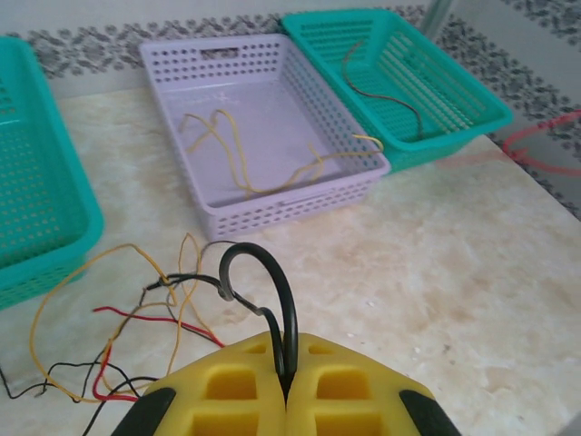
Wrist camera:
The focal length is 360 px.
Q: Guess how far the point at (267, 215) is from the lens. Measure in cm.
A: approx. 44.4 centimetres
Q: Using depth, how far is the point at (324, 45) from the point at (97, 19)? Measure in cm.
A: approx. 39.2 centimetres
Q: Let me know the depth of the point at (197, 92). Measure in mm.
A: approx. 612 millimetres
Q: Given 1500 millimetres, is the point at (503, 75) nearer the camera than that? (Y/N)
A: Y
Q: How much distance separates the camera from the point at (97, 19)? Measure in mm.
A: approx. 492 millimetres
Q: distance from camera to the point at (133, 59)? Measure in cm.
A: approx. 55.8 centimetres
